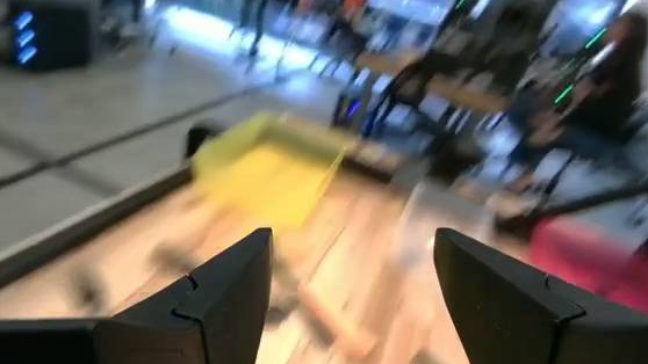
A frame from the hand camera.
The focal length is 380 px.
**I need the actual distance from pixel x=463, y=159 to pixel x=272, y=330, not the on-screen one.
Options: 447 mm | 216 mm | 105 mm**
447 mm

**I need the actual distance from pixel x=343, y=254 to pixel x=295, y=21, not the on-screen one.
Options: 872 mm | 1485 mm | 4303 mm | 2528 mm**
4303 mm

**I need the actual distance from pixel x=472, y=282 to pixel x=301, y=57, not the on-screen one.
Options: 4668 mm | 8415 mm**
4668 mm

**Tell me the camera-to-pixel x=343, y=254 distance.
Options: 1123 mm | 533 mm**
533 mm

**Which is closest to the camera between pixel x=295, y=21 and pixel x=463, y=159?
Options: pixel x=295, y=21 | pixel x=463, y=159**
pixel x=463, y=159

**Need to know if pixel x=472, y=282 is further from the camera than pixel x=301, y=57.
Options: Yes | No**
No

